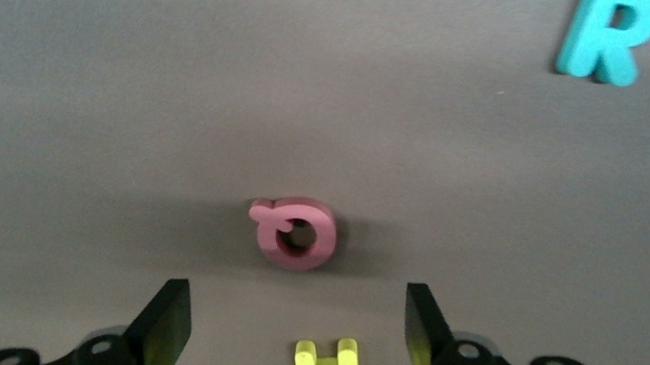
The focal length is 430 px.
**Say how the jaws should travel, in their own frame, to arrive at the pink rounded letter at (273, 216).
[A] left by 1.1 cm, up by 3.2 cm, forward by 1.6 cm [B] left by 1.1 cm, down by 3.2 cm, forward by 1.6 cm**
[A] left by 1.1 cm, up by 3.2 cm, forward by 1.6 cm

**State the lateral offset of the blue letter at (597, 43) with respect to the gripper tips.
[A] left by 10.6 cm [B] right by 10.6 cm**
[B] right by 10.6 cm

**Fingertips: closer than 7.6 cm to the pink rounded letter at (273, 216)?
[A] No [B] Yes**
[B] Yes

